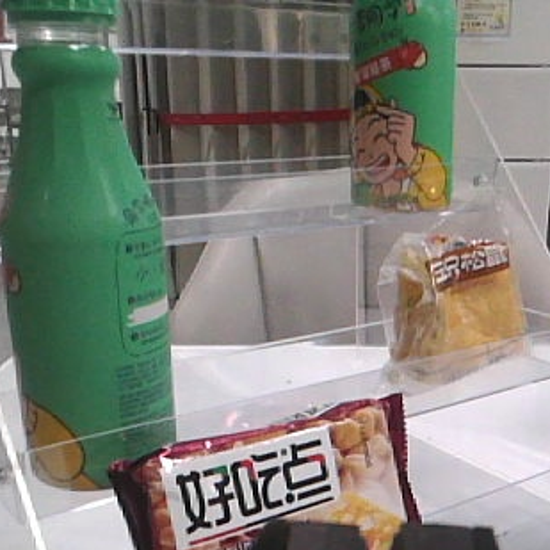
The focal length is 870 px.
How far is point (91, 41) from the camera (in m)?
0.341
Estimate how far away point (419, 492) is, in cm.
61.0
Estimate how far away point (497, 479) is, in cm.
62.9
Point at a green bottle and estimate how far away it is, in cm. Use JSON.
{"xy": [80, 230], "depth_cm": 34.5}
